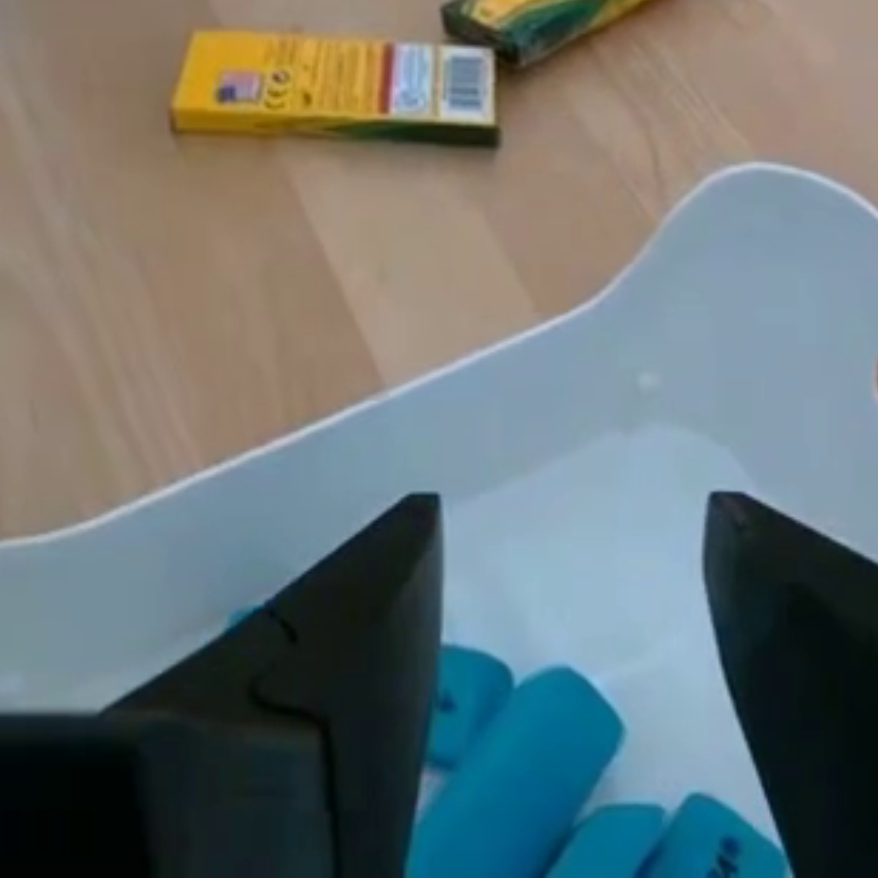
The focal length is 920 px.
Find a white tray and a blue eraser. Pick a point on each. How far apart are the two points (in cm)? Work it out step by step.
White tray: pixel (691, 390), depth: about 22.0 cm
Blue eraser: pixel (501, 811), depth: about 16.3 cm
Offset in the image plane: about 8.7 cm
Depth offset = 22.0 - 16.3 = 5.7 cm
Total distance = sqrt(offset in the image plane^2 + depth offset^2) = sqrt(8.7^2 + 5.7^2) = 10.4 cm
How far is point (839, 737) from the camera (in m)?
0.07
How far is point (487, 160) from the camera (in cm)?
27.9
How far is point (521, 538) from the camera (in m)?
0.21
